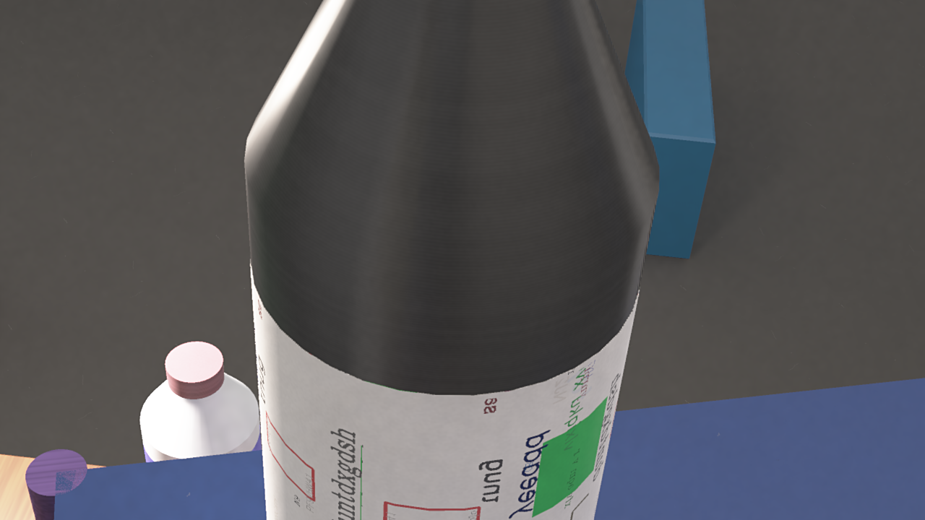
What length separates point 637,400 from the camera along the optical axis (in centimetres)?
175.6

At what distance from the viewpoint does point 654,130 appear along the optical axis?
72.54 inches

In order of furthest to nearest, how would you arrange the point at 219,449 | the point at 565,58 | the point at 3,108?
the point at 3,108, the point at 219,449, the point at 565,58

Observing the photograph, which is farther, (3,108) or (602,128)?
(3,108)

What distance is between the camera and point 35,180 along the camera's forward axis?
2.033 meters

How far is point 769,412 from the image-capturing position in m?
0.388

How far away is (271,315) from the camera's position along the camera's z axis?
21.8 cm

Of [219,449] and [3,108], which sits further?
[3,108]

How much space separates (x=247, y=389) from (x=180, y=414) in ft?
0.157

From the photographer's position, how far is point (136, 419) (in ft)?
5.508

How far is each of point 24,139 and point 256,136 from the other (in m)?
2.021

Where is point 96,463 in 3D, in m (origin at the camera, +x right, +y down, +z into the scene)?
(-0.454, 0.252, 1.622)

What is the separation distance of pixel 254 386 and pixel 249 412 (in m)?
1.034

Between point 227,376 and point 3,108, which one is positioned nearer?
point 227,376

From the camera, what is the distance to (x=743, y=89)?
7.688 feet

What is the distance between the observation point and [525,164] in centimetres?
18.9

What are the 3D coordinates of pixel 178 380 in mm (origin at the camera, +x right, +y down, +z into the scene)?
(-148, 63, 682)

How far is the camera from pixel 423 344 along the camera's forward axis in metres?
0.200

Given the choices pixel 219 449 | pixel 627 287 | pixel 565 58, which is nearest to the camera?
pixel 565 58

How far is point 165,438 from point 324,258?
529 millimetres

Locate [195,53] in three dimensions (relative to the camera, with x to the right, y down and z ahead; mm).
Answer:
(-475, -367, 2326)

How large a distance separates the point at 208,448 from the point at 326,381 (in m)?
0.503

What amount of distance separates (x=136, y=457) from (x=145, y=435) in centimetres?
96.9
